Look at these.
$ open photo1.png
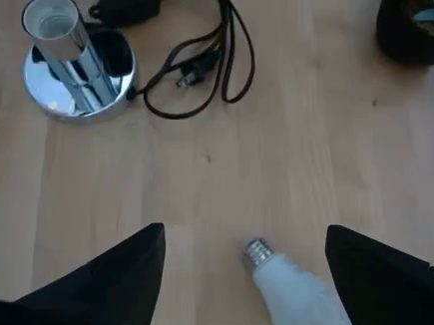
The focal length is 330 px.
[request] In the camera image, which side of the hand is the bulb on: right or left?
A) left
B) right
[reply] B
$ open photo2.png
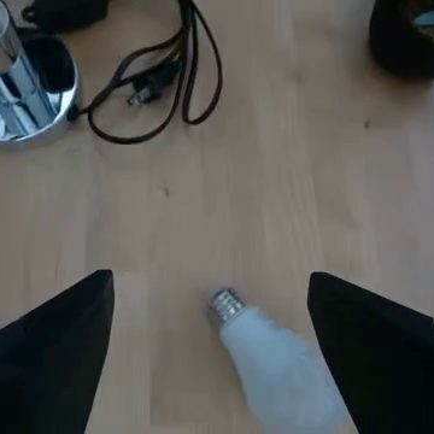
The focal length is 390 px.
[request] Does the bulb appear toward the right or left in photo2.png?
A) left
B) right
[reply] B
